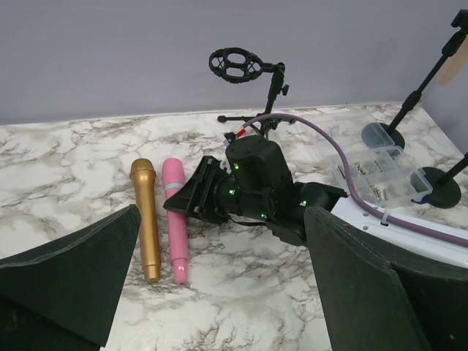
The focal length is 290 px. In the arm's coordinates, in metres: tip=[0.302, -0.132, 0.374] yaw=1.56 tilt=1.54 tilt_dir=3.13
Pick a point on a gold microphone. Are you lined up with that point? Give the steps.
Gold microphone: at (142, 173)
Where the gripper would land if it went straight down: (198, 337)
Error right in the image ~ -0.127 m
Error up in the image ~ 0.261 m
Image right, in the arm's axes = (cos(yaw), sin(yaw)) = (cos(1.56), sin(1.56)) = (0.011, 1.000)
Image up, in the arm's axes = (-sin(yaw), cos(yaw)) = (-1.000, 0.011)
Move = error right * image right + error up * image up = -0.127 * (0.011, 1.000) + 0.261 * (-1.000, 0.011) = (-0.262, -0.124) m
New position = tip + move = (0.302, -0.132) + (-0.262, -0.124) = (0.040, -0.256) m
Length of the move = sqrt((-0.262)**2 + (-0.124)**2) = 0.290 m
Lined up (within 0.02 m)? 0.290 >= 0.02, so no
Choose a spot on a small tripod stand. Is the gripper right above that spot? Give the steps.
Small tripod stand: at (252, 67)
Where the gripper would land if it went straight down: (198, 337)
Error right in the image ~ 0.061 m
Error up in the image ~ 0.415 m
Image right, in the arm's axes = (cos(yaw), sin(yaw)) = (cos(1.56), sin(1.56)) = (0.011, 1.000)
Image up, in the arm's axes = (-sin(yaw), cos(yaw)) = (-1.000, 0.011)
Move = error right * image right + error up * image up = 0.061 * (0.011, 1.000) + 0.415 * (-1.000, 0.011) = (-0.414, 0.066) m
New position = tip + move = (0.302, -0.132) + (-0.414, 0.066) = (-0.112, -0.066) m
Length of the move = sqrt((-0.414)**2 + 0.066**2) = 0.419 m
Lined up (within 0.02 m)? 0.419 >= 0.02, so no
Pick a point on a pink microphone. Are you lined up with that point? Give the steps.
Pink microphone: at (172, 175)
Where the gripper would land if it went straight down: (198, 337)
Error right in the image ~ -0.070 m
Error up in the image ~ 0.262 m
Image right, in the arm's axes = (cos(yaw), sin(yaw)) = (cos(1.56), sin(1.56)) = (0.011, 1.000)
Image up, in the arm's axes = (-sin(yaw), cos(yaw)) = (-1.000, 0.011)
Move = error right * image right + error up * image up = -0.070 * (0.011, 1.000) + 0.262 * (-1.000, 0.011) = (-0.263, -0.067) m
New position = tip + move = (0.302, -0.132) + (-0.263, -0.067) = (0.039, -0.199) m
Length of the move = sqrt((-0.263)**2 + (-0.067)**2) = 0.271 m
Lined up (within 0.02 m)? 0.271 >= 0.02, so no
